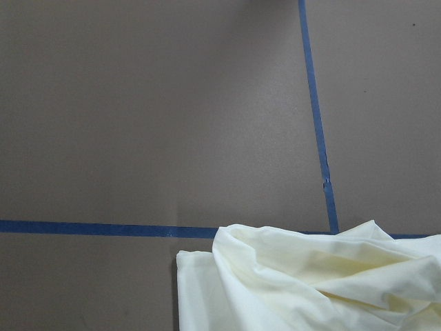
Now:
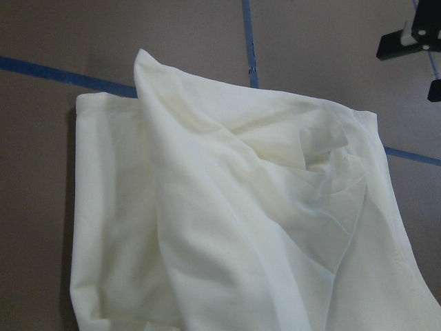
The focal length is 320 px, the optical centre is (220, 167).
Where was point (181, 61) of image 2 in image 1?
[258, 192]
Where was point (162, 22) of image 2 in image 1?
[239, 157]
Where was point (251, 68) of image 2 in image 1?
[325, 181]
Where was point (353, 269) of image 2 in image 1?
out of view
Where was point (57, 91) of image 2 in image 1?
[161, 246]
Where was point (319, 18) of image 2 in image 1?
[398, 101]
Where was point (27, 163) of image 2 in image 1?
[144, 313]
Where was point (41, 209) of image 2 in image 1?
out of view
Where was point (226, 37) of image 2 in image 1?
[299, 155]
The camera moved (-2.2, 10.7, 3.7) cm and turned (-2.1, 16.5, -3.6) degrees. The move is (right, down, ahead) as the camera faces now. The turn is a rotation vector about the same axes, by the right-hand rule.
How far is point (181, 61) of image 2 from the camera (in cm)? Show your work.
Match in image 1: (258, 192)
Lens distortion: small
Corrected for the turn = (258, 192) rotated by (2.1, -16.5, 3.6) degrees = (164, 180)
Shift in y = 180 − 61 = 119 px
Pixels from centre = 180 − 167 = 13 px
Depth = (focal length × move down − pixels from centre × move ahead) / shift = (320 × 10.7 − 13 × 3.7) / 119 = (3424 − 48.1) / 119 = 3375.9 / 119 = 28.4 cm
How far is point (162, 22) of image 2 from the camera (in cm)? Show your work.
Match in image 1: (239, 157)
Lens distortion: small
Corrected for the turn = (239, 157) rotated by (2.1, -16.5, 3.6) degrees = (147, 143)
Shift in y = 143 − 22 = 121 px
Pixels from centre = 143 − 167 = -24 px
Depth = (focal length × move down − pixels from centre × move ahead) / shift = (320 × 10.7 − (-24) × 3.7) / 121 = (3424 − (-88.8)) / 121 = 3512.8 / 121 = 29.0 cm
